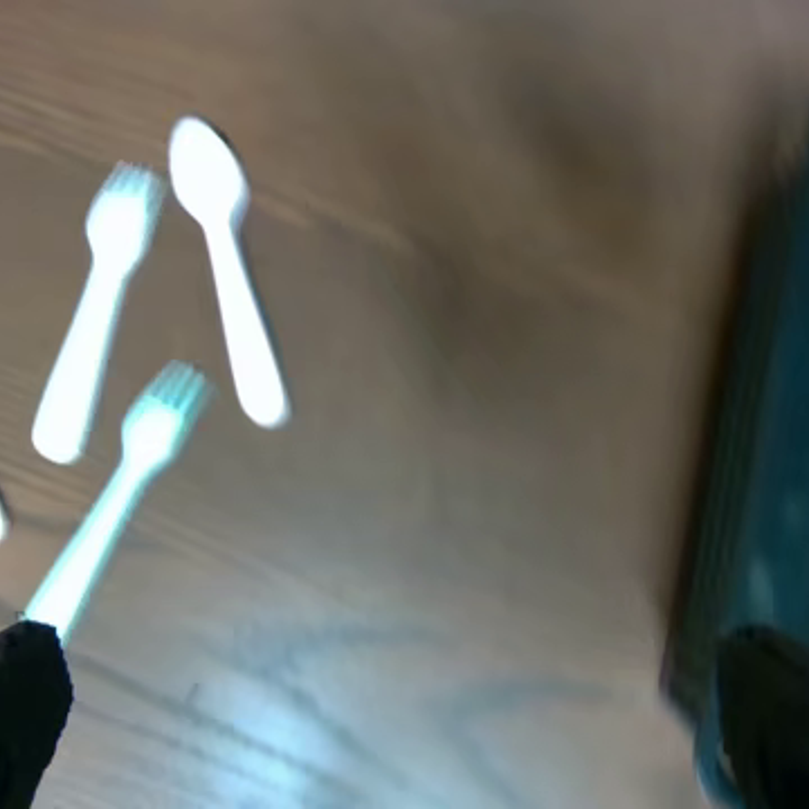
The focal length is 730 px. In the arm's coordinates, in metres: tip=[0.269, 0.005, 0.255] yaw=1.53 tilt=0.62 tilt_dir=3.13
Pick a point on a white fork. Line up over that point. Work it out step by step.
White fork: at (124, 210)
Spot straight below the gripper: (386, 563)
Offset right in the picture ≈ -0.141 m
Offset up in the picture ≈ 0.180 m
Picture right, in the arm's axes = (cos(yaw), sin(yaw)) = (cos(1.53), sin(1.53)) = (0.041, 0.999)
Picture up, in the arm's axes = (-sin(yaw), cos(yaw)) = (-0.999, 0.041)
Move = offset right × picture right + offset up × picture up = -0.141 × (0.041, 0.999) + 0.180 × (-0.999, 0.041) = (-0.186, -0.133) m
New position = tip + move = (0.269, 0.005) + (-0.186, -0.133) = (0.083, -0.128) m
Distance to move = √((-0.186)² + (-0.133)²) = 0.229 m
Lined up before the move (within 0.02 m)? 0.229 ≥ 0.02, so no
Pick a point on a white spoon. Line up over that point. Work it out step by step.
White spoon: at (210, 187)
Spot straight below the gripper: (386, 563)
Offset right in the picture ≈ -0.096 m
Offset up in the picture ≈ 0.192 m
Picture right, in the arm's axes = (cos(yaw), sin(yaw)) = (cos(1.53), sin(1.53)) = (0.041, 0.999)
Picture up, in the arm's axes = (-sin(yaw), cos(yaw)) = (-0.999, 0.041)
Move = offset right × picture right + offset up × picture up = -0.096 × (0.041, 0.999) + 0.192 × (-0.999, 0.041) = (-0.196, -0.088) m
New position = tip + move = (0.269, 0.005) + (-0.196, -0.088) = (0.073, -0.083) m
Distance to move = √((-0.196)² + (-0.088)²) = 0.215 m
Lined up before the move (within 0.02 m)? 0.215 ≥ 0.02, so no
